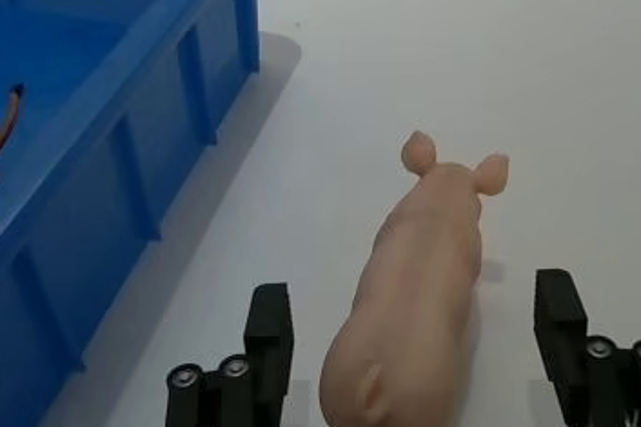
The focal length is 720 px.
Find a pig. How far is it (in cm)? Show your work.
Location: (431, 228)
Endpoints: (359, 284), (474, 308)
Span in pixels = sqrt((474 - 359)**2 + (308 - 284)**2) = 117 px
Physical span ~ 2.9 cm
Distance = focal length * physical span / span in pixels = 720 * 2.9 / 117 = 17.8 cm
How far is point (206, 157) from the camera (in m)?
0.258
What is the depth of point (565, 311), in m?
0.158
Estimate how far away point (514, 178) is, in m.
0.260
